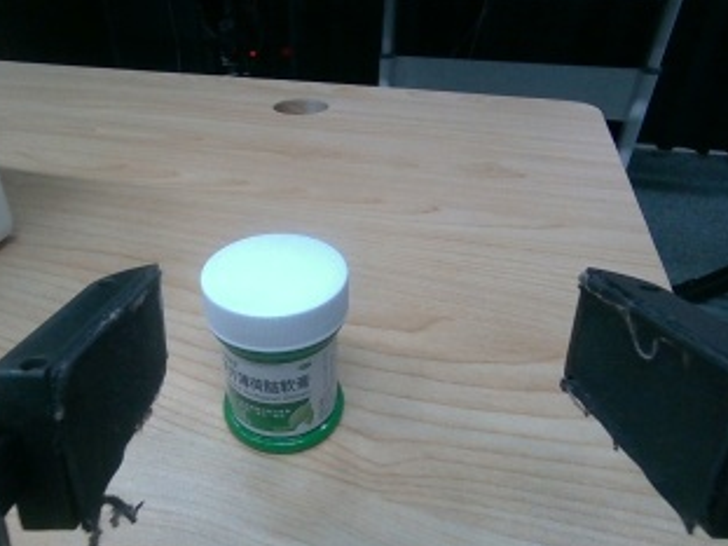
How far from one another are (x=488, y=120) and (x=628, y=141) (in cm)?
107.9

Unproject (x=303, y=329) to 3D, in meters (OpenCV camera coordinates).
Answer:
(-0.015, 0.014, 0.127)

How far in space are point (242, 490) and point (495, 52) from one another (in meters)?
1.74

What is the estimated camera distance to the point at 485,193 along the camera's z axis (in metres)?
0.31

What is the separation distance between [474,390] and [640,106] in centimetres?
134.1

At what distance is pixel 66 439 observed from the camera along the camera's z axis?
0.06 metres

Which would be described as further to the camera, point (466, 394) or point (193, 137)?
point (193, 137)

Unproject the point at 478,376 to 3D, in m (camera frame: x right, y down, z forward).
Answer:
(0.040, 0.036, 0.185)

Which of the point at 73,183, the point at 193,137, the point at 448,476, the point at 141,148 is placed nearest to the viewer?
the point at 448,476

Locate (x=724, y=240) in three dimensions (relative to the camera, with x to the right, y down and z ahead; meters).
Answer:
(0.951, -0.088, 1.440)

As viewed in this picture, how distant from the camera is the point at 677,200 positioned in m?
1.64

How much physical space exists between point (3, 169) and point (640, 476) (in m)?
0.38

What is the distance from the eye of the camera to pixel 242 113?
0.43 metres

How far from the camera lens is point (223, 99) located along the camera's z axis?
1.517ft

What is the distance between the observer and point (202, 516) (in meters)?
0.13

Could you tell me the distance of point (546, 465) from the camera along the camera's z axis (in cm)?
15.6

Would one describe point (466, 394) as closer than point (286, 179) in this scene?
Yes

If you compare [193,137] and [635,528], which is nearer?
[635,528]

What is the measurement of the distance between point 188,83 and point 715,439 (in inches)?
21.17

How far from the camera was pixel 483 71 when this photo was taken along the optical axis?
1.32 metres

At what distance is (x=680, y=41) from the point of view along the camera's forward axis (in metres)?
1.66

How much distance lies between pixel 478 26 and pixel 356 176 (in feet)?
4.94

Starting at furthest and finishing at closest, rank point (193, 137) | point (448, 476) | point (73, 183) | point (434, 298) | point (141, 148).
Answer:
1. point (193, 137)
2. point (141, 148)
3. point (73, 183)
4. point (434, 298)
5. point (448, 476)
